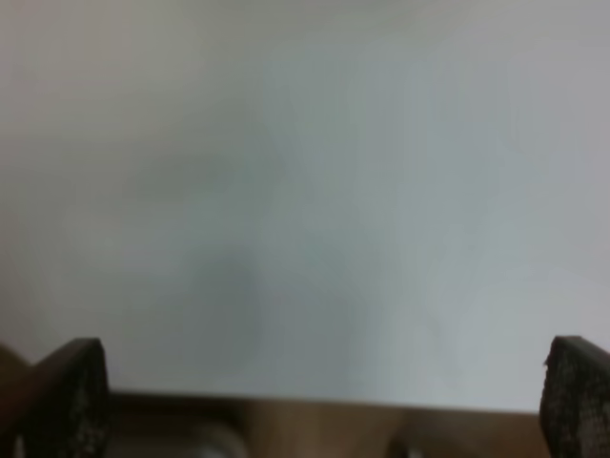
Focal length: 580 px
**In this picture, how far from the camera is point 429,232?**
0.334 meters

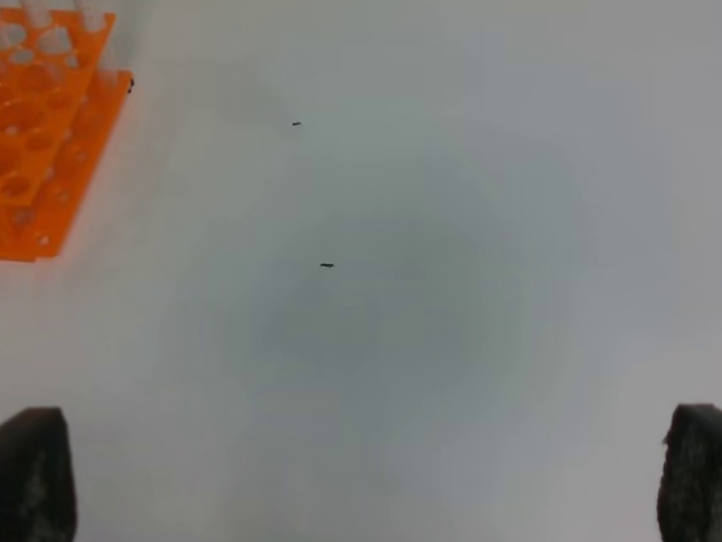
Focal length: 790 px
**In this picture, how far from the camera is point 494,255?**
0.476 meters

